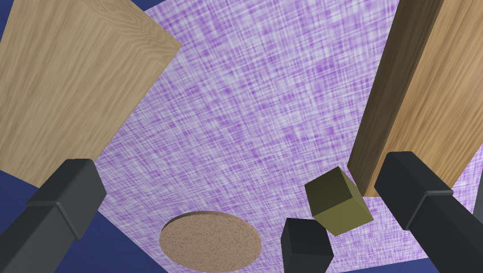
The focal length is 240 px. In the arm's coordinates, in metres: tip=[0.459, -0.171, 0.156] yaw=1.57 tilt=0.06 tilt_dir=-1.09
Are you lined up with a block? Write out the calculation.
Block: at (73, 79)
Where the gripper would land: (244, 91)
Gap right in the image ~ -0.079 m
Gap up in the image ~ 0.023 m
Image right, in the arm's axes = (cos(yaw), sin(yaw)) = (cos(1.57), sin(1.57)) = (0.001, 1.000)
Image up, in the arm's axes = (-sin(yaw), cos(yaw)) = (-1.000, 0.001)
Move = gap right * image right + gap up * image up = -0.079 * (0.001, 1.000) + 0.023 * (-1.000, 0.001) = (-0.023, -0.079) m
Goal = tip + move = (0.459, -0.171) + (-0.023, -0.079) = (0.436, -0.250) m
Length of the move = sqrt((-0.023)**2 + (-0.079)**2) = 0.082 m
Lined up (within 0.02 m)? 0.082 >= 0.02, so no
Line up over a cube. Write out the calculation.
Cube: at (305, 247)
Where the gripper would land: (244, 91)
Gap right in the image ~ 0.051 m
Gap up in the image ~ -0.127 m
Image right, in the arm's axes = (cos(yaw), sin(yaw)) = (cos(1.57), sin(1.57)) = (0.001, 1.000)
Image up, in the arm's axes = (-sin(yaw), cos(yaw)) = (-1.000, 0.001)
Move = gap right * image right + gap up * image up = 0.051 * (0.001, 1.000) + (-0.127) * (-1.000, 0.001) = (0.127, 0.051) m
Goal = tip + move = (0.459, -0.171) + (0.127, 0.051) = (0.586, -0.120) m
Length of the move = sqrt(0.127**2 + 0.051**2) = 0.137 m
Lined up to begin with (within 0.02 m)? 0.137 >= 0.02, so no
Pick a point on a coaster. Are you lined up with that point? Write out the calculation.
Coaster: at (210, 242)
Where the gripper would land: (244, 91)
Gap right in the image ~ -0.034 m
Gap up in the image ~ -0.162 m
Image right, in the arm's axes = (cos(yaw), sin(yaw)) = (cos(1.57), sin(1.57)) = (0.001, 1.000)
Image up, in the arm's axes = (-sin(yaw), cos(yaw)) = (-1.000, 0.001)
Move = gap right * image right + gap up * image up = -0.034 * (0.001, 1.000) + (-0.162) * (-1.000, 0.001) = (0.162, -0.034) m
Goal = tip + move = (0.459, -0.171) + (0.162, -0.034) = (0.621, -0.205) m
Length of the move = sqrt(0.162**2 + (-0.034)**2) = 0.166 m
Lined up (within 0.02 m)? 0.166 >= 0.02, so no
